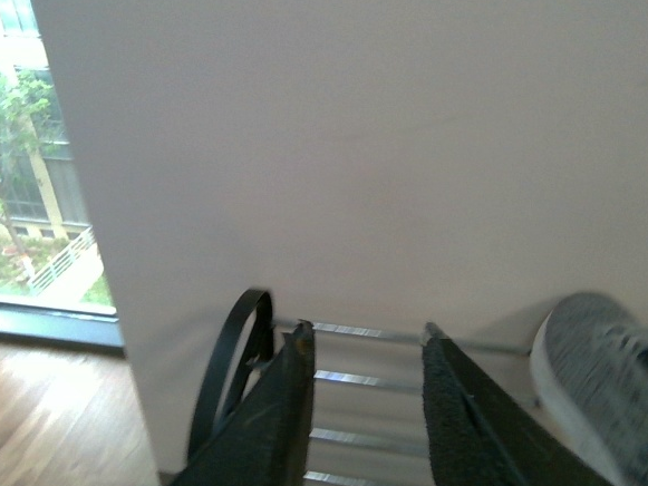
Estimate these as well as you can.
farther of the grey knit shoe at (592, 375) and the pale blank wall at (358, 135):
The pale blank wall.
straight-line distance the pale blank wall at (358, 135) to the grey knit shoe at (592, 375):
244 mm.
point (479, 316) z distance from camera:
431 mm.
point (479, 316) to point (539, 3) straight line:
268 mm.
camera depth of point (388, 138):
358 mm.
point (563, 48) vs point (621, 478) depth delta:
57 mm.
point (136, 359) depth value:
535 mm.
